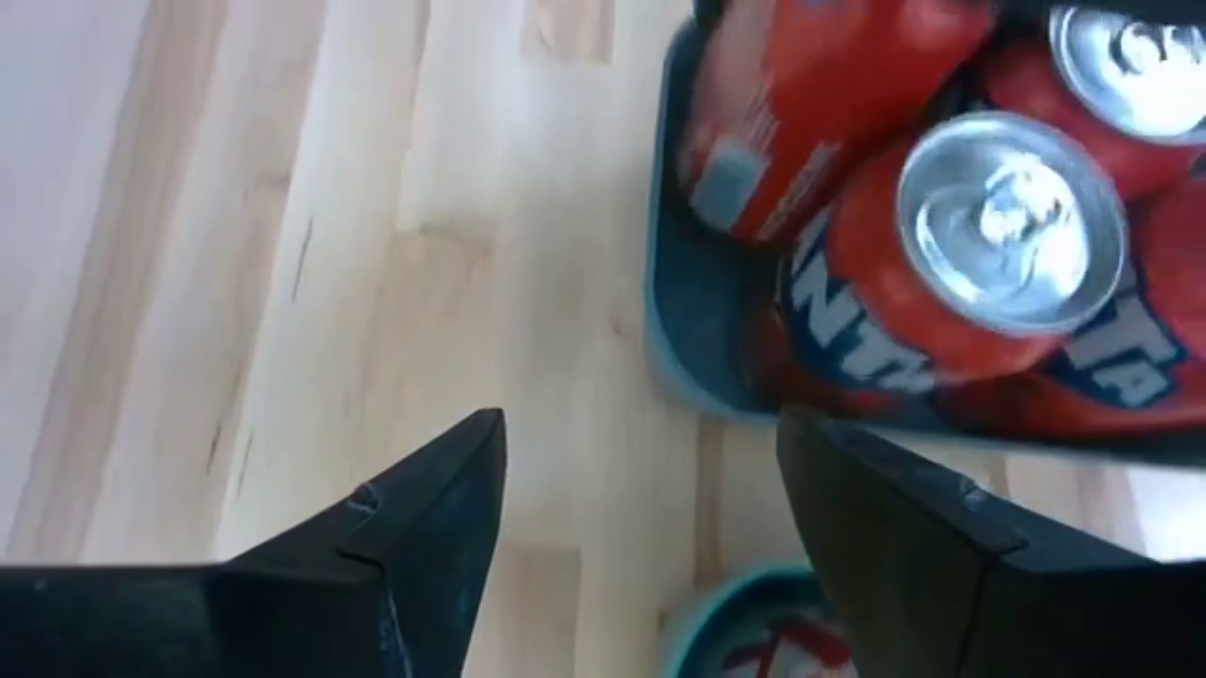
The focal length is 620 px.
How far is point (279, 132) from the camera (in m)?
0.262
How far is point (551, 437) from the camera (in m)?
0.240
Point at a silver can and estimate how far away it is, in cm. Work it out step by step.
Pixel: (1010, 215)
Edges: (923, 137), (1097, 310)
Size in the image = sqrt((1097 - 923)**2 + (310 - 137)**2) = 245 px
Physical size ~ 5.3 cm
Distance from the camera = focal length * physical size / size in the image = 620 * 5.3 / 245 = 13.4 cm
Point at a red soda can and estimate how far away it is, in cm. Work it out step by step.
Pixel: (956, 260)
Edges: (873, 158), (978, 379)
Size in the image = sqrt((978 - 873)**2 + (379 - 158)**2) = 245 px
Physical size ~ 5.8 cm
Distance from the camera = focal length * physical size / size in the image = 620 * 5.8 / 245 = 14.7 cm
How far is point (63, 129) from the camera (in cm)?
25.4
